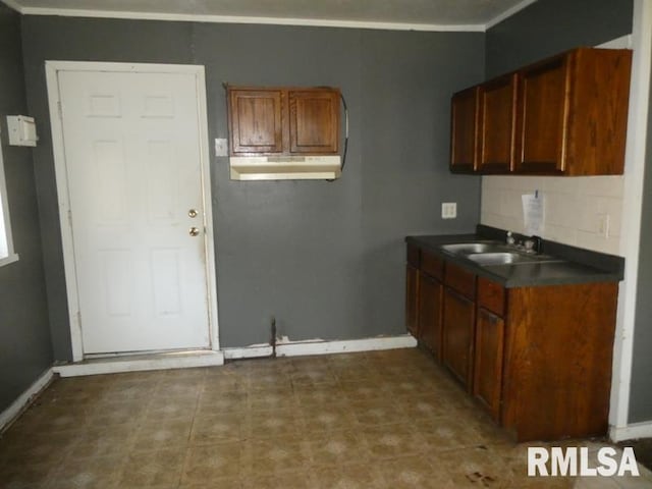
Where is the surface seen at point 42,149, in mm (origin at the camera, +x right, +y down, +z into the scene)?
(-1965, -660, 3254)

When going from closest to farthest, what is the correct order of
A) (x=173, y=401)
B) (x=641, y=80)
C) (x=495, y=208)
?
(x=641, y=80) < (x=173, y=401) < (x=495, y=208)

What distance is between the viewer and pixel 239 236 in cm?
356

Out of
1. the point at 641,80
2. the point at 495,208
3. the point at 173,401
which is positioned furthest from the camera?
the point at 495,208

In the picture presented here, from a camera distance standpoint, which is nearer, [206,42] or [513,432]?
[513,432]

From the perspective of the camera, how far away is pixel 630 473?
7.44ft

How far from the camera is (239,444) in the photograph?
2.55 m

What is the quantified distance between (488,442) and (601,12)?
91.8 inches

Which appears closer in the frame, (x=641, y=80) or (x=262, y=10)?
(x=641, y=80)

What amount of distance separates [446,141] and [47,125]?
292cm

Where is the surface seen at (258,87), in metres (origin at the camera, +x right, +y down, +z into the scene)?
(-0.47, -1.09, 3.24)

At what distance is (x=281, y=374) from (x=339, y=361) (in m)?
0.49

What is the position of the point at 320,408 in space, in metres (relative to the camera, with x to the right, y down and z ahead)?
(-0.03, 1.02, 2.93)

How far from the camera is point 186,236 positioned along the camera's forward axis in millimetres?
3490

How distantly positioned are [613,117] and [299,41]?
7.04 ft

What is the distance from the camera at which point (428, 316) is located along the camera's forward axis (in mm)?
3406

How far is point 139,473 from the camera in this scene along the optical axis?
2.32 m

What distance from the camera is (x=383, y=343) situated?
3.84 metres

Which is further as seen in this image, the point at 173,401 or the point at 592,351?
the point at 173,401

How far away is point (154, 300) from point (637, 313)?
3093 mm

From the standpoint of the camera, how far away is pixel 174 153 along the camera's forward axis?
3381 mm

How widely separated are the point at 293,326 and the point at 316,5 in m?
2.32

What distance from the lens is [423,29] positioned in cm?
358
